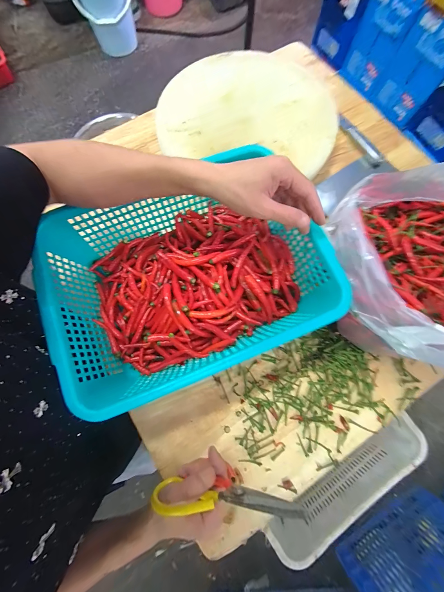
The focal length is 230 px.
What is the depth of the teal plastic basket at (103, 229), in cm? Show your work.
Opposite edges: (38, 304), (352, 304)
Physical size ≈ 49.0 cm
Apparent size = 352 − 38 = 314 px
Distance = focal length × physical size ÷ apparent size = 230 × 49.0 ÷ 314 = 35.9 cm
